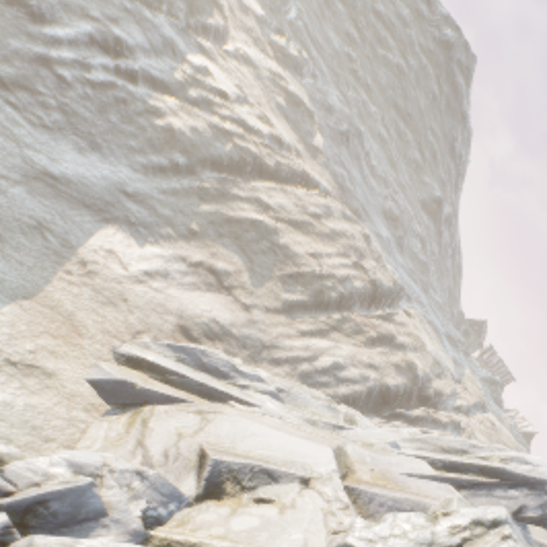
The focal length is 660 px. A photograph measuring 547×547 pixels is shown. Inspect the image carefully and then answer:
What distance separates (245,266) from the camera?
113 ft

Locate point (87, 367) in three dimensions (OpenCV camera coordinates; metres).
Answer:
(-5.68, 3.13, 21.63)

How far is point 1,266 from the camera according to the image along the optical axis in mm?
22297

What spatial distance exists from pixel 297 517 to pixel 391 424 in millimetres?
16360

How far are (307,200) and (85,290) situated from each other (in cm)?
2172

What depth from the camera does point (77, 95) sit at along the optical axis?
32258 mm

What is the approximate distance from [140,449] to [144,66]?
24.4 m

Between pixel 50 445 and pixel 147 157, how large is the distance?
18802 millimetres

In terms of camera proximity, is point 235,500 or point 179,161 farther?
point 179,161

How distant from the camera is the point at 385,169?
77384 mm

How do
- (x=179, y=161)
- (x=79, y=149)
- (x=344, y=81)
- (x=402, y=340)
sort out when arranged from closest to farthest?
(x=79, y=149), (x=179, y=161), (x=402, y=340), (x=344, y=81)

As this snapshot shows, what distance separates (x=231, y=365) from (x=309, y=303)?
10748 millimetres

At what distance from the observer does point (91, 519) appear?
14.2 m

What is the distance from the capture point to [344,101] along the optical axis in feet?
246

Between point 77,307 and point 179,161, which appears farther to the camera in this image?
point 179,161

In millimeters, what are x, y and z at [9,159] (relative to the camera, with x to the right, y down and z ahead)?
(-9122, -3625, 26767)

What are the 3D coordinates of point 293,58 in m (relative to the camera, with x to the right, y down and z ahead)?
(2.31, -17.56, 62.18)

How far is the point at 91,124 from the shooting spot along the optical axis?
32.2 metres

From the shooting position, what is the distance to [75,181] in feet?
94.8

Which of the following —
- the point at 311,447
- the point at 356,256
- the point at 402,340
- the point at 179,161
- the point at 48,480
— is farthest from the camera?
the point at 356,256

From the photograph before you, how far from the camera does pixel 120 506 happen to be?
14.7 m

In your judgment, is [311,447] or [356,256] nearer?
[311,447]

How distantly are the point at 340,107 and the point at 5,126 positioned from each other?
138 ft
